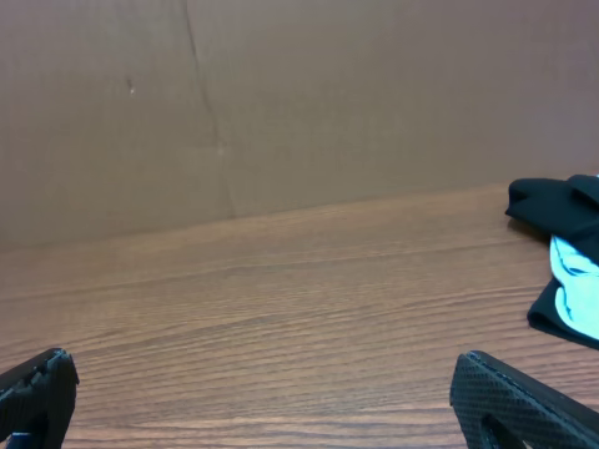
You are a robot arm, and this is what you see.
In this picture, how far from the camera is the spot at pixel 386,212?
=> Along the camera's viewing axis, the spot at pixel 386,212 is 59.2 cm out.
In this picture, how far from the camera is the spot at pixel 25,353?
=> Along the camera's viewing axis, the spot at pixel 25,353 is 41.0 cm out.
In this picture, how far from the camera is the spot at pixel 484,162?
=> Along the camera's viewing axis, the spot at pixel 484,162 is 60.9 cm out.
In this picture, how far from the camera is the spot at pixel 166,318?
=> Along the camera's viewing axis, the spot at pixel 166,318 is 43.4 cm out.
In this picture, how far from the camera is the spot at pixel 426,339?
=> Along the camera's viewing axis, the spot at pixel 426,339 is 35.7 cm out.
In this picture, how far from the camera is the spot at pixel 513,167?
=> Along the camera's viewing axis, the spot at pixel 513,167 is 61.4 cm out.
